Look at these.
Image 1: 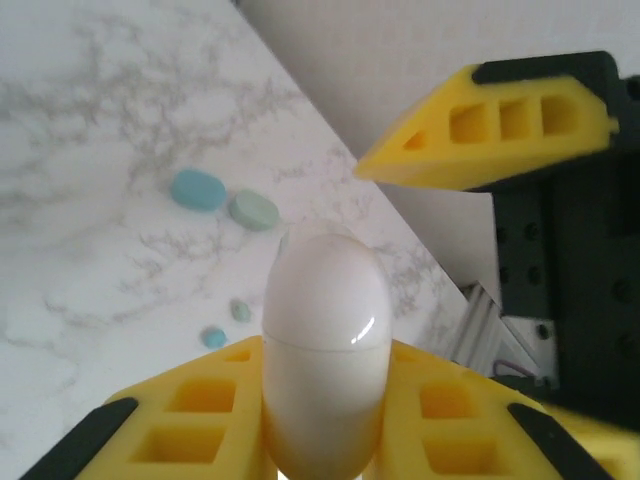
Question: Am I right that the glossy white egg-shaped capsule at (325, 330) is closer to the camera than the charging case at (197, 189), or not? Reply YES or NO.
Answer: YES.

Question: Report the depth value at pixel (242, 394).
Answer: Roughly 0.062 metres.

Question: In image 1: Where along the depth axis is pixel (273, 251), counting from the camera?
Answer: Roughly 0.487 metres.

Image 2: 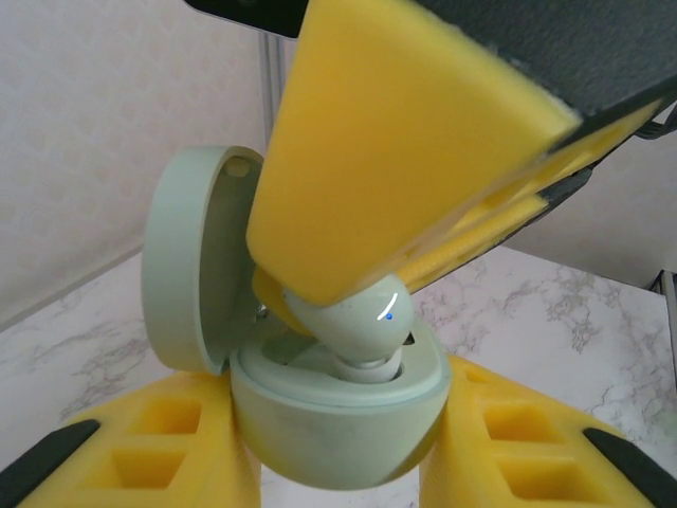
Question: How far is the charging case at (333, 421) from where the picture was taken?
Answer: Roughly 0.056 metres.

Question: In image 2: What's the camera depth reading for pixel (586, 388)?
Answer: Roughly 0.448 metres.

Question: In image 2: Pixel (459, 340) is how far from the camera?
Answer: Roughly 0.502 metres.

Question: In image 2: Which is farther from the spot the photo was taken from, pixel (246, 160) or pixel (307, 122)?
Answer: Pixel (246, 160).

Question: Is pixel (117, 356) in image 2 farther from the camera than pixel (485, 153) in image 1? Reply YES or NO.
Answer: YES.

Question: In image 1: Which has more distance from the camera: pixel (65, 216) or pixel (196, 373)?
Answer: Pixel (65, 216).

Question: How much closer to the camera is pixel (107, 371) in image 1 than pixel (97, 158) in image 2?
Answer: 0.239 metres.

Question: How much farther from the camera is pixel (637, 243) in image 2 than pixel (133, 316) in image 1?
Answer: 0.279 metres.

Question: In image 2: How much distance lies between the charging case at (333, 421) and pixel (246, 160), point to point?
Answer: Roughly 0.045 metres.

